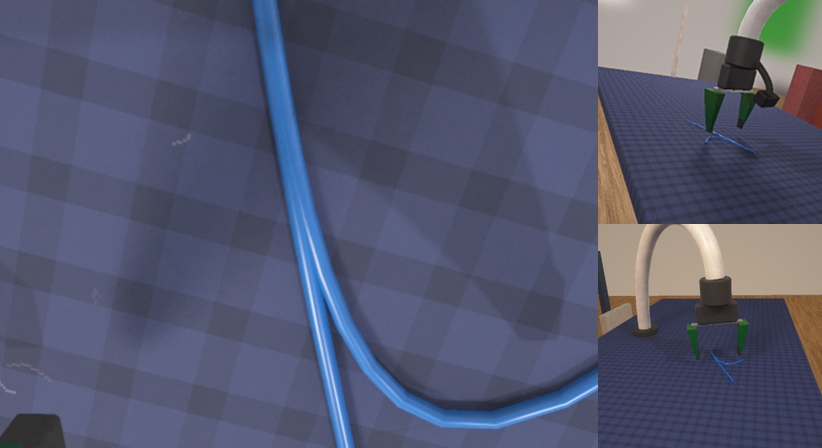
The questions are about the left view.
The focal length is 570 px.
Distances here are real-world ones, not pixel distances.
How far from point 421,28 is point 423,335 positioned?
0.059 meters

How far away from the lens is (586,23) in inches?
3.81

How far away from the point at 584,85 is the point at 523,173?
0.018 metres

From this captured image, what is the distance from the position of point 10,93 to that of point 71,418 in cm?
6.9

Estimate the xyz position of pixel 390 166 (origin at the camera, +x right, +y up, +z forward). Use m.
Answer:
(0.017, 0.011, 0.105)

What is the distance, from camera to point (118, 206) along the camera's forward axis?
0.354ft

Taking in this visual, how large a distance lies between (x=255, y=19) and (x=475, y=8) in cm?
3.7

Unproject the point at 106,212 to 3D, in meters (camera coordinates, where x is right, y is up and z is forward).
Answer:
(-0.037, 0.002, 0.108)

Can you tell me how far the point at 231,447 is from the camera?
125mm

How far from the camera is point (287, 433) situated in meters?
0.123

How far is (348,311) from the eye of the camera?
11.4 cm

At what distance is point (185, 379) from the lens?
119 millimetres

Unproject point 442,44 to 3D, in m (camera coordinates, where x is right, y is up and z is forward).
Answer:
(0.025, 0.031, 0.098)

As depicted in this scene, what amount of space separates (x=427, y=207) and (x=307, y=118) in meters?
0.028

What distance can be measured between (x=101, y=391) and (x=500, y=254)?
0.086 m

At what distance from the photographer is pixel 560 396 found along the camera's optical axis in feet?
0.381

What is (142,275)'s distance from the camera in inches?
4.42

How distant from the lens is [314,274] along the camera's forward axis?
0.355 feet

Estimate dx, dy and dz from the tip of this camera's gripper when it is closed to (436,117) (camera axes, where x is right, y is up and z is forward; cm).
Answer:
(1.7, 5.8, 0.3)
